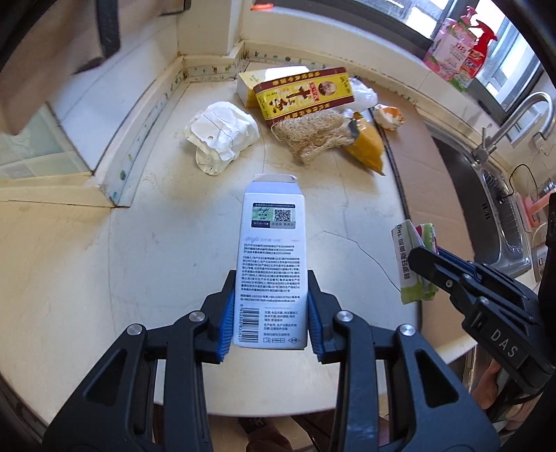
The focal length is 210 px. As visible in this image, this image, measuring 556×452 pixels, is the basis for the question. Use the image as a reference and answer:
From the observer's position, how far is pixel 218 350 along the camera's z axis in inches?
2.51

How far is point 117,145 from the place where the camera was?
0.542 feet

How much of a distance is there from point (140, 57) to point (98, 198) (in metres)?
0.167

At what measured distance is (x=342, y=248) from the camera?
199mm

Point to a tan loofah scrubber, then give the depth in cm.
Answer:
[315, 134], 21.4 cm

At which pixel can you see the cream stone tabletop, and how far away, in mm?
(104, 250), 156 mm

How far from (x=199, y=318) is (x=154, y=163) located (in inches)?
7.60

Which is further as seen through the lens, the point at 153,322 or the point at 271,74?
the point at 271,74

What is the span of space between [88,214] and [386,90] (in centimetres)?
57.0

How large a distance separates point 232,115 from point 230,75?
0.164 metres

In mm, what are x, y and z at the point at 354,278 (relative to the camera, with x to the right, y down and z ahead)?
(76, 55, 188)

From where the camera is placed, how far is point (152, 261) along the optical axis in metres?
0.163

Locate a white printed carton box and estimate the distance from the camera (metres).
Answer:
(273, 257), 0.099 metres

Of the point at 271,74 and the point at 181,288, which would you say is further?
the point at 271,74

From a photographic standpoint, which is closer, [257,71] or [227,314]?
[227,314]

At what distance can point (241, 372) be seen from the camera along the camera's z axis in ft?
0.455

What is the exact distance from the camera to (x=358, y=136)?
8.58 inches

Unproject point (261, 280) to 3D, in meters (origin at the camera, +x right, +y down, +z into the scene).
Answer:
(-0.005, 0.027, 0.095)

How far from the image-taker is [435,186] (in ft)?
0.865

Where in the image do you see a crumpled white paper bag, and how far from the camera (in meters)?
[222,134], 0.180 meters

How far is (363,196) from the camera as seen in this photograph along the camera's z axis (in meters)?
0.230
